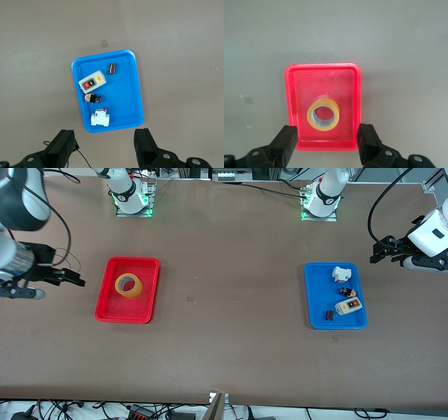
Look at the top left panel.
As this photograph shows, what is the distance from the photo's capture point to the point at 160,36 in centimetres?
55.6

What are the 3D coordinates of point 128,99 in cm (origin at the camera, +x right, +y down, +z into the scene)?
(6.7, 5.9, 60.2)

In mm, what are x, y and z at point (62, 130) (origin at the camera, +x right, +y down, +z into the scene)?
(-75, 66, 200)

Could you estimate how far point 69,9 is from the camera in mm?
548

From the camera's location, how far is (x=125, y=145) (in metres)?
0.641

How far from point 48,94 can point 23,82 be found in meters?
0.128

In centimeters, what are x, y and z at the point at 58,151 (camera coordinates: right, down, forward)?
(-6.1, 7.4, 15.1)

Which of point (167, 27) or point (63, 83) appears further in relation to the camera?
point (63, 83)

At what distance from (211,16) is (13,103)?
36.59 inches

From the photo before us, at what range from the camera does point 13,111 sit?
627mm

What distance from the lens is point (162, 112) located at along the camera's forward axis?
2.000 feet

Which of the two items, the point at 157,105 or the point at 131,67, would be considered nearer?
the point at 131,67

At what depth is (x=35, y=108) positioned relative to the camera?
2.039 feet

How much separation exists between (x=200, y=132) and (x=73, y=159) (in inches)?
24.23

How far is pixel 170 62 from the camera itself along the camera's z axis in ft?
1.877

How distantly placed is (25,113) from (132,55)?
553 millimetres

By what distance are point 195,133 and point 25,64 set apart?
0.828 meters

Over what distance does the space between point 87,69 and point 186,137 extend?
1.810 feet

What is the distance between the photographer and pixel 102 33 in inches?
22.04

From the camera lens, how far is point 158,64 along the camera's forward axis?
57.5 cm

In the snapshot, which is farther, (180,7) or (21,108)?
(21,108)
